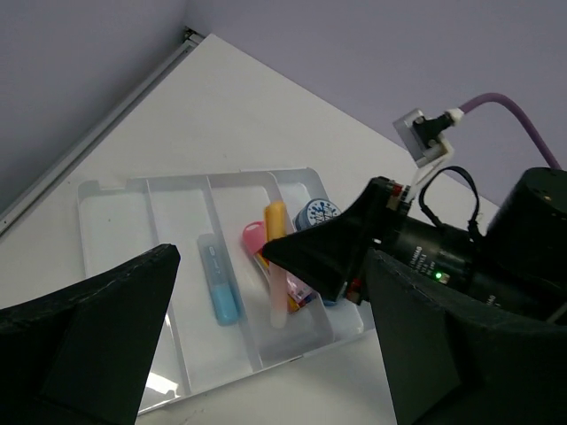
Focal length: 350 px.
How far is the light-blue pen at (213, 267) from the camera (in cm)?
46.7
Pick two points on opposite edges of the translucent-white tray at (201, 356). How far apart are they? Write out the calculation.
True span ≈ 26.7 cm
Edges: (187, 176), (257, 371)
Apparent span = √((257 − 187)² + (371 − 176)²) = 207 px
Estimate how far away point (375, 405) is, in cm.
45.1
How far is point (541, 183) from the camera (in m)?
0.20
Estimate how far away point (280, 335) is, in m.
0.44
